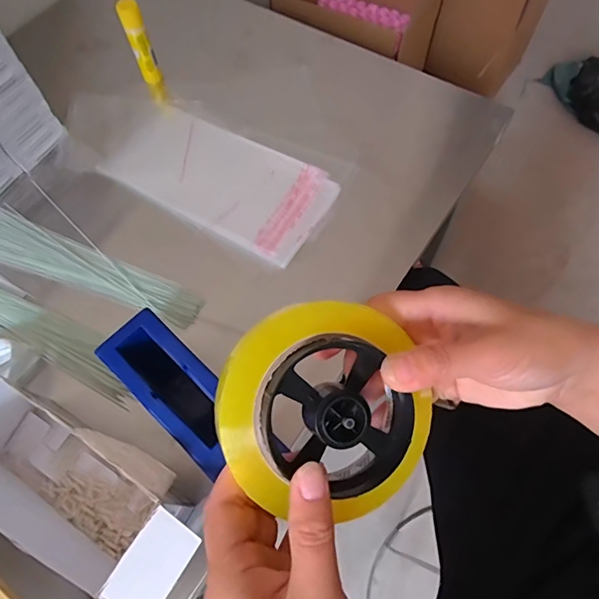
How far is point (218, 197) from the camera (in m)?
0.624
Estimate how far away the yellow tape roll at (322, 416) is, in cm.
24.1
